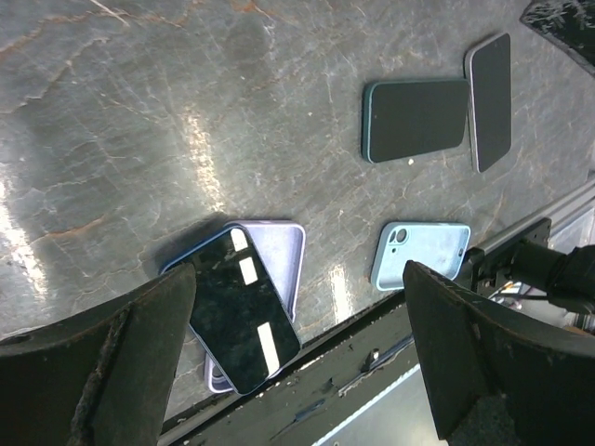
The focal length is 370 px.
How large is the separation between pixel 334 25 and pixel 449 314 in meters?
0.254

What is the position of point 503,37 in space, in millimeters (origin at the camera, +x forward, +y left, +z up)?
(389, -216, 202)

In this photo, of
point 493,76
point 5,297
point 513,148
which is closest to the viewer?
point 5,297

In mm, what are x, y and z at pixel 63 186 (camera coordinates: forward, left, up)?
(214, 142, 23)

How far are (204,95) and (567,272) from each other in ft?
1.611

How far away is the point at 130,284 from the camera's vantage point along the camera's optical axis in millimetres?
253

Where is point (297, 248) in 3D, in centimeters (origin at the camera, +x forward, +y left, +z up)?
(31.8, 0.5, -2.1)

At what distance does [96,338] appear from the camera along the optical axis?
0.079 m

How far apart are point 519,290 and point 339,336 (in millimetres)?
383

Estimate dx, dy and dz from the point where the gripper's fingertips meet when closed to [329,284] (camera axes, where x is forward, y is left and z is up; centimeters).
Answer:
(21.3, -2.8, -4.1)

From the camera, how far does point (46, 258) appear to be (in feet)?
0.723

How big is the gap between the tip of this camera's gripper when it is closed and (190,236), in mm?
143

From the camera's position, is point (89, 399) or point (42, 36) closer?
point (89, 399)

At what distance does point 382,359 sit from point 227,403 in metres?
0.200

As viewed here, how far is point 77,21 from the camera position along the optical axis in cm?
19.6

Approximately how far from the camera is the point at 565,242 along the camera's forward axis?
0.677m

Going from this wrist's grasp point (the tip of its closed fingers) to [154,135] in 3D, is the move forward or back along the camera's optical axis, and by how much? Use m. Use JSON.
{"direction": "forward", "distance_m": 0.084}

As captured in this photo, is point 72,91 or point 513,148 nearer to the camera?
point 72,91

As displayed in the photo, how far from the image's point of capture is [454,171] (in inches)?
16.63

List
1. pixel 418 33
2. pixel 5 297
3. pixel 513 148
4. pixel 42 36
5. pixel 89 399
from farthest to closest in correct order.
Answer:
1. pixel 513 148
2. pixel 418 33
3. pixel 5 297
4. pixel 42 36
5. pixel 89 399

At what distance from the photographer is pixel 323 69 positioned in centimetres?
28.8

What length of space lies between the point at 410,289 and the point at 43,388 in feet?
0.388

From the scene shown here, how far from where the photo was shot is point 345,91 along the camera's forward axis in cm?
30.6

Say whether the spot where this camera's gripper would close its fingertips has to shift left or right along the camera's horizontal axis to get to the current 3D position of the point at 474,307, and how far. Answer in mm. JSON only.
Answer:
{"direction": "right", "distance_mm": 47}

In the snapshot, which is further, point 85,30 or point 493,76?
point 493,76

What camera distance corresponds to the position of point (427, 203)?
1.348 ft
